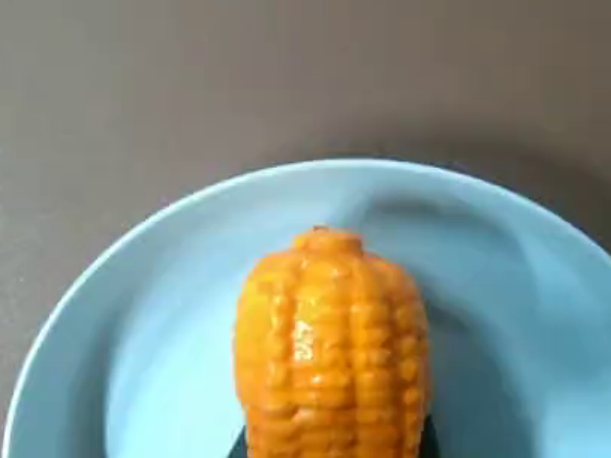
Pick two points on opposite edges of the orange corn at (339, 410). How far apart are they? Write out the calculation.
Actual size ~ 3.7 cm
Edge pixels: (245, 414), (423, 407)
Size in pixels = sqrt((423 - 245)**2 + (414 - 407)**2) = 178 px
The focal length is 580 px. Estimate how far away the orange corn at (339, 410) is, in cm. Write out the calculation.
Distance from the camera = focal length * actual size / size in pixels = 580 * 3.7 / 178 = 12.1 cm
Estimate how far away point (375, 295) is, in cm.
11.8
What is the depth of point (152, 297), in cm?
15.7
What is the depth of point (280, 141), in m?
0.15
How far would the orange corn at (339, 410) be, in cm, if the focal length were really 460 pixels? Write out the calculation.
Distance from the camera = focal length * actual size / size in pixels = 460 * 3.7 / 178 = 9.6 cm
